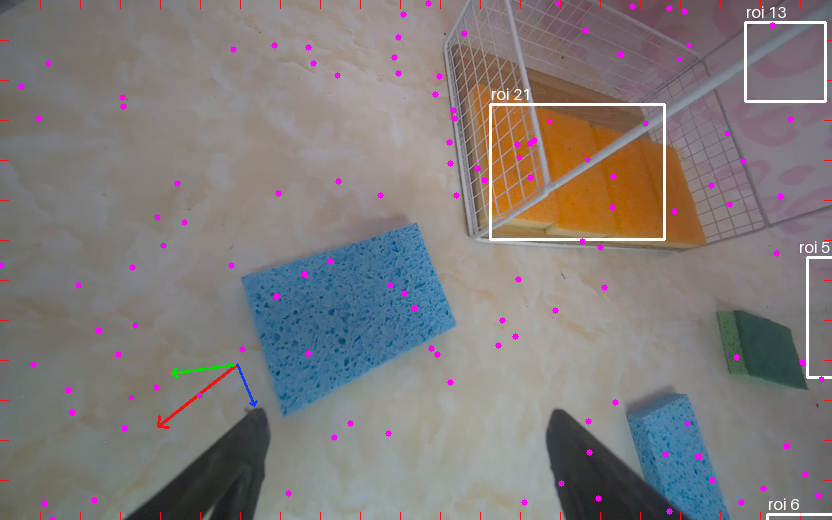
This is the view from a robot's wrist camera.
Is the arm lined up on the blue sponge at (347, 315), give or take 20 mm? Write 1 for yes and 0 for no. 0
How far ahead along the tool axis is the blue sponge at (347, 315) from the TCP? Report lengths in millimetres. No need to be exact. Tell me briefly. Roughly 85 mm ahead of the tips.
